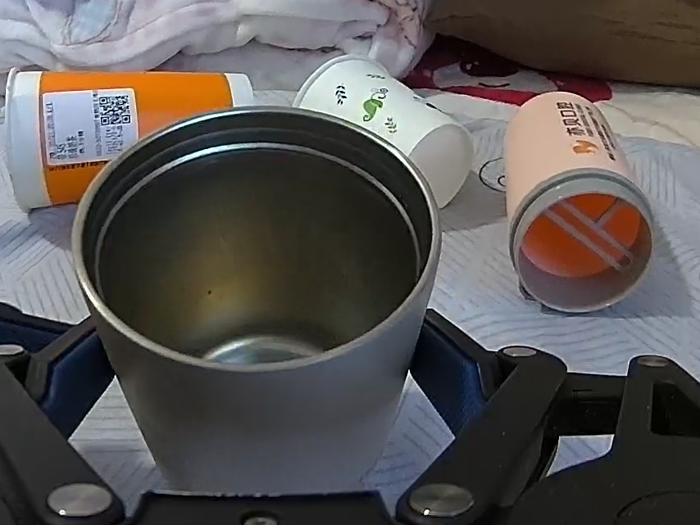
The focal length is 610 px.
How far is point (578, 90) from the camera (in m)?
0.468
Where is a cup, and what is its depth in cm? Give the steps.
Position in the image: (355, 88)
Edges: (316, 70), (466, 175)
Size in the image = √((466 - 316)² + (175 - 70)²) = 183 px
True size ≈ 9.7 cm
Distance = focal length · true size / size in the image = 610 · 9.7 / 183 = 32.3 cm
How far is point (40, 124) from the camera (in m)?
0.296
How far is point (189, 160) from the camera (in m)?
0.141
